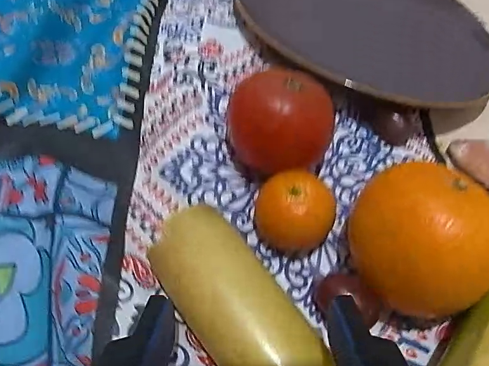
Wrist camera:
If the photo is trimmed a little at a time from the top, which of the yellow-green banana or the tomato at column 280, row 118 gets cut off first? -> The tomato
If pixel rows were numbered from the bottom of the photo upward, which of the small mandarin at column 294, row 210 or the yellow-green banana would sit on a higher-numbered row? -> The small mandarin
